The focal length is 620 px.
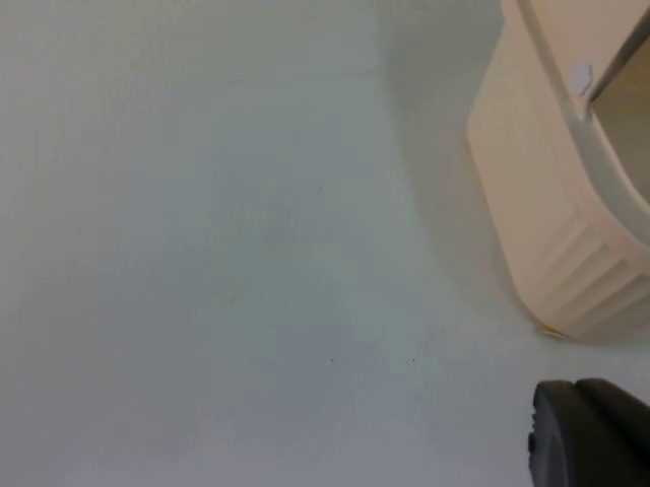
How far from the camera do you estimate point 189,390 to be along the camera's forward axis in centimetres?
37.4

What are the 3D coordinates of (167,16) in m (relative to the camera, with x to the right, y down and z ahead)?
(-0.133, -0.196, 0.517)

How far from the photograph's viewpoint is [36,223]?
41.3 centimetres

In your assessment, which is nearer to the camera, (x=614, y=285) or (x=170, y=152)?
(x=614, y=285)

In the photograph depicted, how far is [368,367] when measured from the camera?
396 mm

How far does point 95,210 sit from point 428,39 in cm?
31.6

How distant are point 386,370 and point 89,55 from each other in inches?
13.05

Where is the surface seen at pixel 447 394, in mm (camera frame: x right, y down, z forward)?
(75, 88, 394)

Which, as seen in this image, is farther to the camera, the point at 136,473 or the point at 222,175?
the point at 222,175

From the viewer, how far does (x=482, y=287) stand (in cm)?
43.5

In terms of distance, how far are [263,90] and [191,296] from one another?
0.19 meters

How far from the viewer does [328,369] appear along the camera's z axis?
391 millimetres

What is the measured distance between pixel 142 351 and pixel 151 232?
84 mm

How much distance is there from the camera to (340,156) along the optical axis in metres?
0.47

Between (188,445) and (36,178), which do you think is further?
(36,178)

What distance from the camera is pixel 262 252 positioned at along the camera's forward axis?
42.5 cm

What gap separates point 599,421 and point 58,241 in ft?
1.25

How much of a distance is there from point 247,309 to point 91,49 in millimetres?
252

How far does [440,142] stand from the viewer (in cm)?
49.3

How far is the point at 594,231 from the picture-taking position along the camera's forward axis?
0.33 metres

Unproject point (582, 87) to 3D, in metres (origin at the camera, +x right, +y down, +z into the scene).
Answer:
(0.134, -0.089, 0.333)
